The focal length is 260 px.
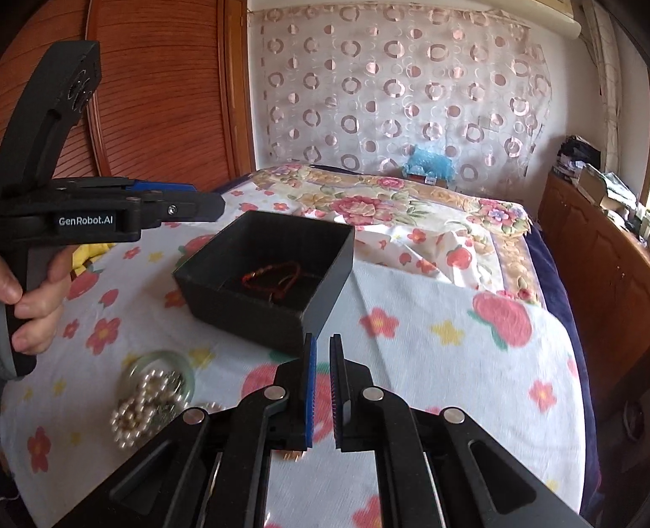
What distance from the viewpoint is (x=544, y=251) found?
78.9 centimetres

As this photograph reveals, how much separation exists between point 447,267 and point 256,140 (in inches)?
82.92

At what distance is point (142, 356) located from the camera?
0.622ft

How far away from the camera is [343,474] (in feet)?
0.41

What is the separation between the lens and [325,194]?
1185mm

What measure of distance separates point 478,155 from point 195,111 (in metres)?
1.81

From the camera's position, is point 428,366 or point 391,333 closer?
point 428,366

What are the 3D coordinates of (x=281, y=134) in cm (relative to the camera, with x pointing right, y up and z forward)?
(-36.6, 111.9, 202.6)

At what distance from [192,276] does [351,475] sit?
210mm

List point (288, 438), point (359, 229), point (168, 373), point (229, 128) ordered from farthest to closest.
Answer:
1. point (229, 128)
2. point (359, 229)
3. point (168, 373)
4. point (288, 438)

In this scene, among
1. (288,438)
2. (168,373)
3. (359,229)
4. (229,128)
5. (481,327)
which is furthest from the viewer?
(229,128)

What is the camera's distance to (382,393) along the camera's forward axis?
74 mm

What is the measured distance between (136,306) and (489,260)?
94.2cm

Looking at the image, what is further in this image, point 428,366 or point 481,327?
point 481,327

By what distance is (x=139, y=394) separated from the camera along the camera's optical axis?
14.5cm

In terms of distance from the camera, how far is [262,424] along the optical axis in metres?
0.06

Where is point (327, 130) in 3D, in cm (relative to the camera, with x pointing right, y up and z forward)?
(2.2, 106.4, 188.5)

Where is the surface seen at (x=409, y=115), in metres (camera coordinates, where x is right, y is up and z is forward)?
(0.614, 1.099, 1.615)

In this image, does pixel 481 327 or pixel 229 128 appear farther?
pixel 229 128

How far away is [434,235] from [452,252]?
0.21 m

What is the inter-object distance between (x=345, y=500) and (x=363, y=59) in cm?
213.7

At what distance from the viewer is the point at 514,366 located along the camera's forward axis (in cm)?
17.5

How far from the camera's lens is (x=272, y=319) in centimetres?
17.5
